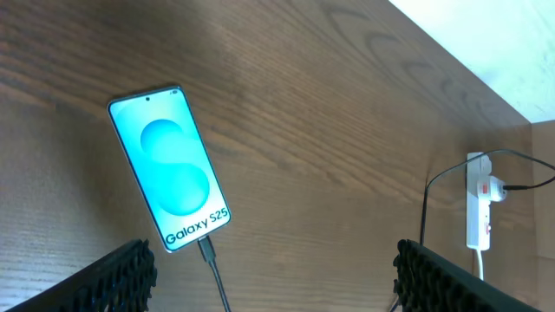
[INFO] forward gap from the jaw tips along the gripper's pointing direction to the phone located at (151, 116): 7.0 inches.
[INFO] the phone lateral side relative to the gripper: Left.
